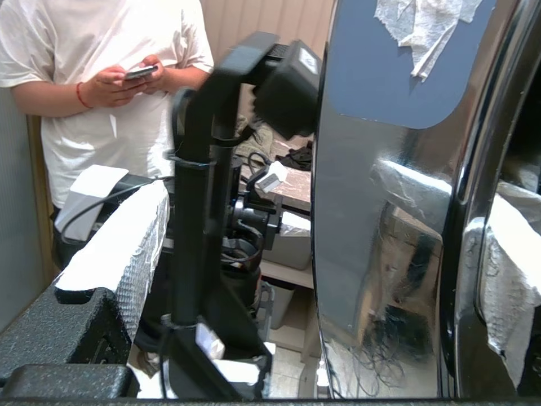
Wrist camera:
The surface at (85,88) vs the surface at (296,356), which is nearer the lens?
[1] the surface at (296,356)
[2] the surface at (85,88)
Answer: 2
The surface at (246,286) vs the surface at (67,73), which is nearer the lens?
[1] the surface at (246,286)
[2] the surface at (67,73)
Answer: 1
